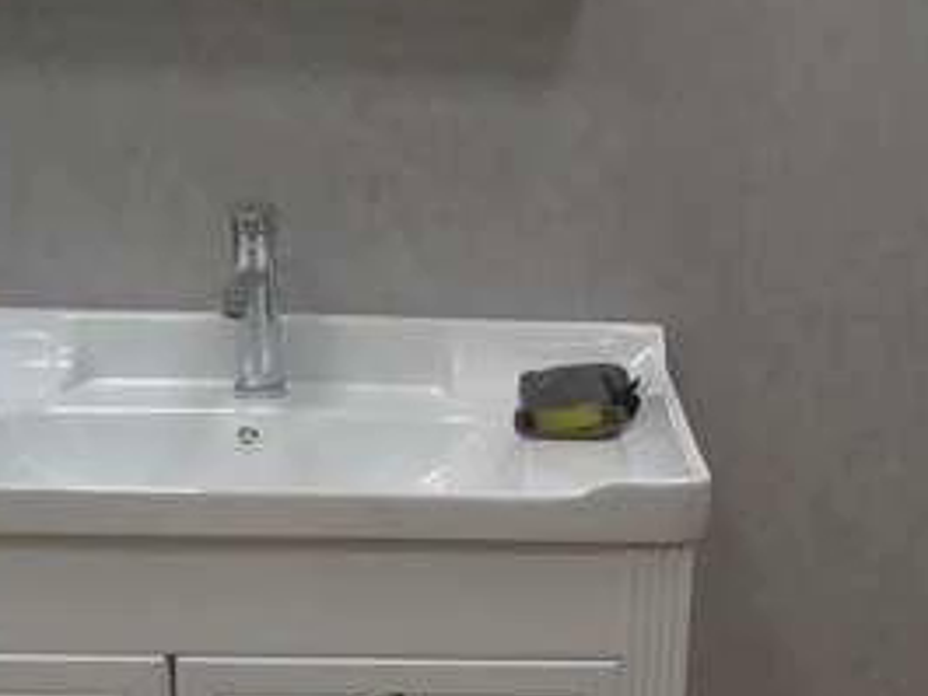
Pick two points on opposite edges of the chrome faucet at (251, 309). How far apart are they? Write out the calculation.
Real size ≈ 18.9 cm
Edge pixels: (244, 203), (258, 395)
Size in pixels = √((258 − 244)² + (395 − 203)²) = 193 px
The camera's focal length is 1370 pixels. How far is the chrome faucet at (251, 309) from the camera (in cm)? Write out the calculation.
Distance = focal length × real size ÷ size in pixels = 1370 × 18.9 ÷ 193 = 134.2 cm
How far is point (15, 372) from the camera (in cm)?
134.2
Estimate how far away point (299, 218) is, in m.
1.388
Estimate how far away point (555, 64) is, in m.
1.374
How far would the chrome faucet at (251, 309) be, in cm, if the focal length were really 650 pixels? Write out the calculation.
Distance = focal length × real size ÷ size in pixels = 650 × 18.9 ÷ 193 = 63.7 cm
